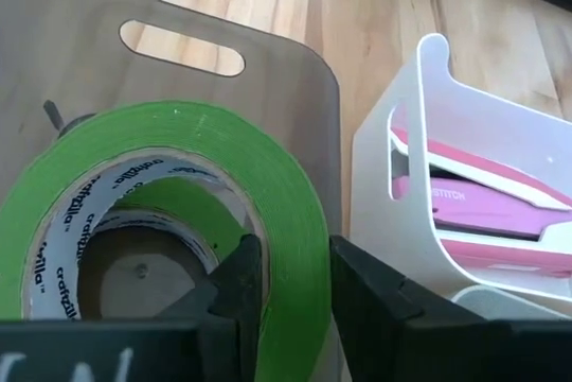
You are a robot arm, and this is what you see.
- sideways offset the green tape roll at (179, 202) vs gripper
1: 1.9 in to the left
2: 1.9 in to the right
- 1
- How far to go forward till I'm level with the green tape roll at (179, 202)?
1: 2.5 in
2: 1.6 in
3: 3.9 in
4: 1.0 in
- 2
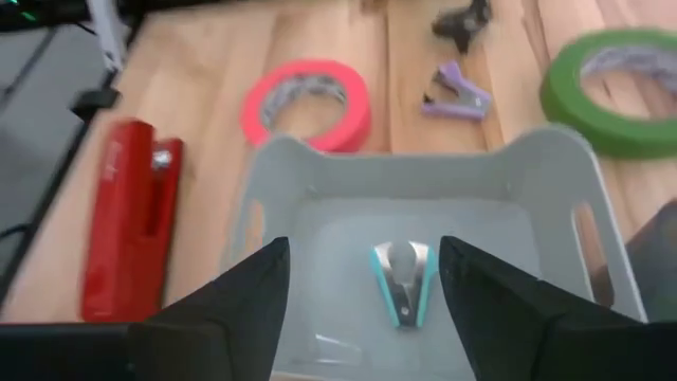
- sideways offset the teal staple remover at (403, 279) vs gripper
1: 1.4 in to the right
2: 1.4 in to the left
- 1
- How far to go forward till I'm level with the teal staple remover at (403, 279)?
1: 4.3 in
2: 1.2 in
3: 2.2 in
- 1
